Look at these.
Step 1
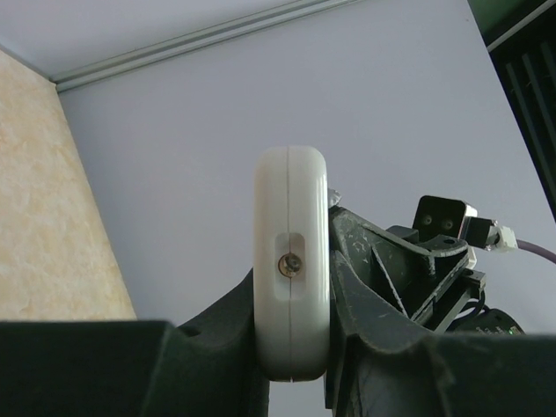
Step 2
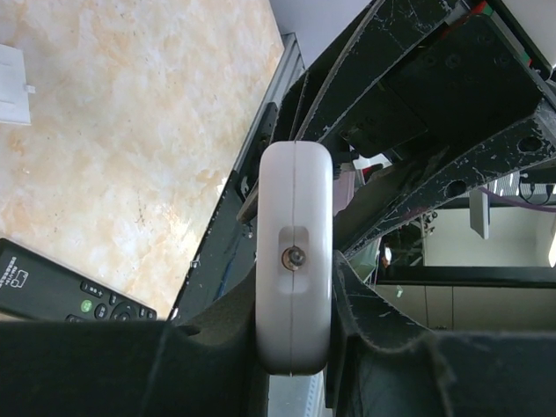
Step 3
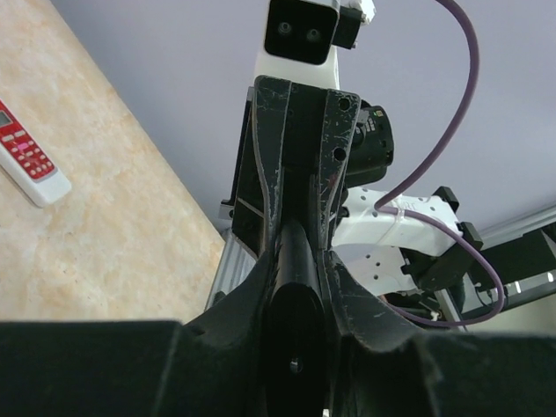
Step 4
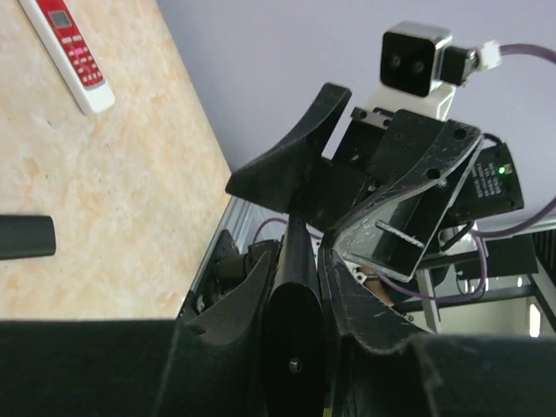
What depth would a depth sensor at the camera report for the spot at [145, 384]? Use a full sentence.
Relative to the camera, the spot at [145, 384] sits at a depth of 0.034 m.
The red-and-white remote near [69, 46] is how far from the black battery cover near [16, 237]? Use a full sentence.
A string stretched from the black battery cover near [16, 237] to the red-and-white remote near [69, 46] would measure 0.227 m.
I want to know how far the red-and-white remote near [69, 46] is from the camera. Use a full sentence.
From the lens, the red-and-white remote near [69, 46] is about 0.438 m away.
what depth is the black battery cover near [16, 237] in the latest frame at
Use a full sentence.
The distance from the camera to the black battery cover near [16, 237] in the latest frame comes out to 0.346 m.
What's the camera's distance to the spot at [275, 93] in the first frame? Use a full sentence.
As far as I can tell, the spot at [275, 93] in the first frame is 0.846 m from the camera.
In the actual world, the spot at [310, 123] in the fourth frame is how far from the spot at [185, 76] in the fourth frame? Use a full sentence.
The spot at [185, 76] in the fourth frame lies at a distance from the spot at [310, 123] in the fourth frame of about 0.546 m.
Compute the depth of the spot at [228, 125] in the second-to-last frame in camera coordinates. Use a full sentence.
Seen from the camera, the spot at [228, 125] in the second-to-last frame lies at a depth of 0.785 m.
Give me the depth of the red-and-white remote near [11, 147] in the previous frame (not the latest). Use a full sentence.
The red-and-white remote near [11, 147] in the previous frame (not the latest) appears at a camera distance of 0.433 m.
